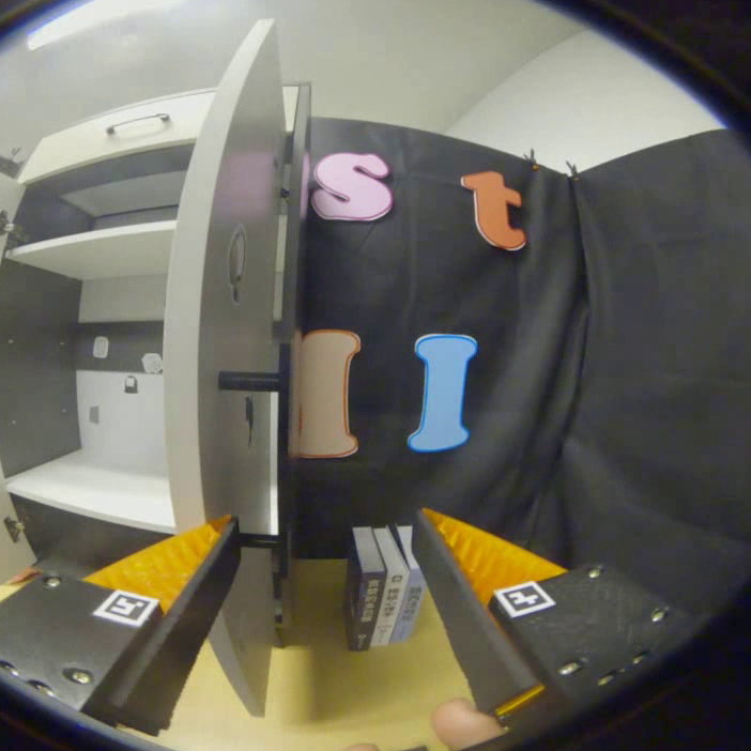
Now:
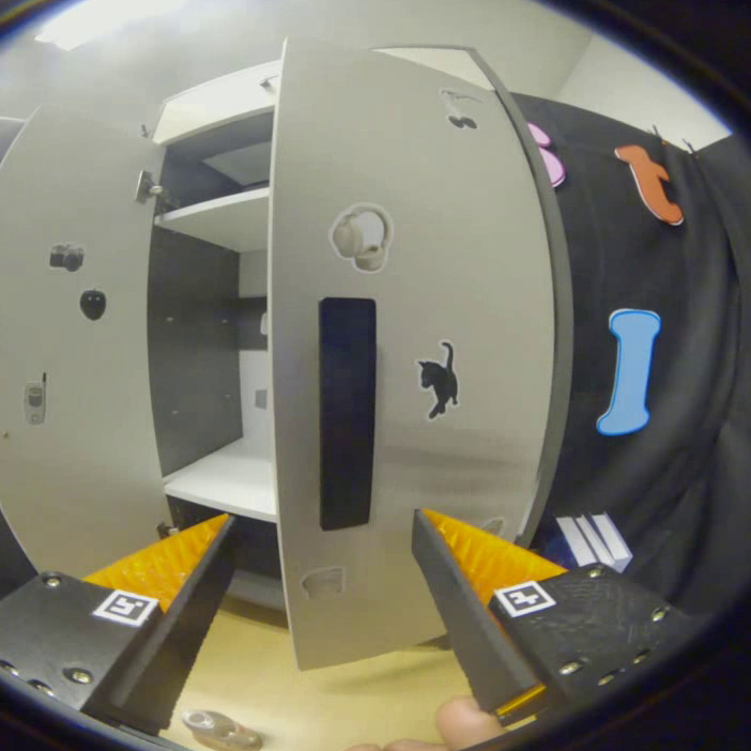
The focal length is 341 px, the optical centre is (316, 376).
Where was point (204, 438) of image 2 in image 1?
[44, 446]
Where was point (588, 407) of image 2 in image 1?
[397, 426]
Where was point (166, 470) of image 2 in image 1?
[8, 472]
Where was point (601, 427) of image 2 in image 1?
[413, 444]
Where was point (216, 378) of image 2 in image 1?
[54, 394]
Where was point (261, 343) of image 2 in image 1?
[97, 364]
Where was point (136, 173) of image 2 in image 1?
out of view
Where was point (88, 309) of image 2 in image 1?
out of view
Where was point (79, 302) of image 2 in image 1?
out of view
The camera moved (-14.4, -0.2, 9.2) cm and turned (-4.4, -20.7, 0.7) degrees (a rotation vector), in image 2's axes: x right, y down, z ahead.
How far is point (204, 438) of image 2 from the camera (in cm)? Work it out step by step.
In image 1: (44, 446)
Lens distortion: too large to triangulate
Estimated depth ≈ 66.4 cm
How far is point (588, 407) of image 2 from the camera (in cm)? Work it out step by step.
In image 1: (397, 426)
Lens distortion: too large to triangulate
Estimated depth ≈ 55.5 cm
